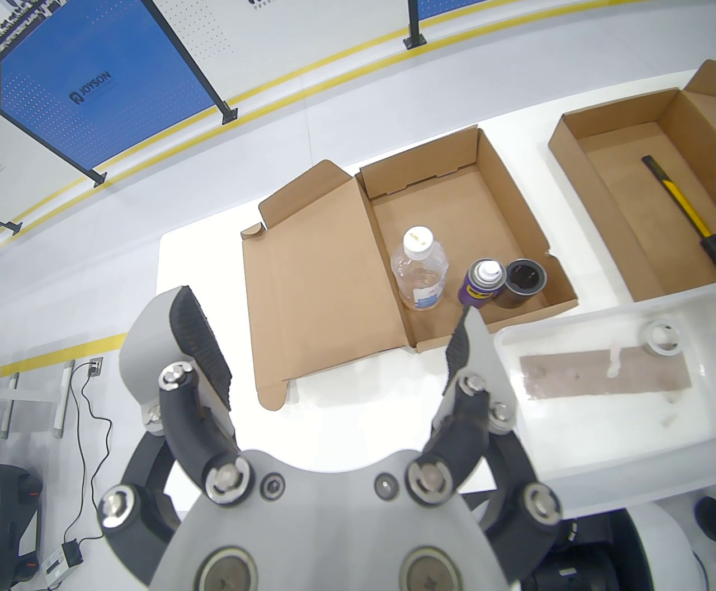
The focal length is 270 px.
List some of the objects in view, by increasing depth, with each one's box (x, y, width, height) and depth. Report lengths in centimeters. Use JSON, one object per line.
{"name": "clear plastic bottle", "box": [391, 226, 58, 85], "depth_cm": 30.0}
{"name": "purple spray can", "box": [458, 259, 48, 49], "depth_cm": 32.1}
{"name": "open cardboard box", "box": [242, 128, 335, 282], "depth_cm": 44.7}

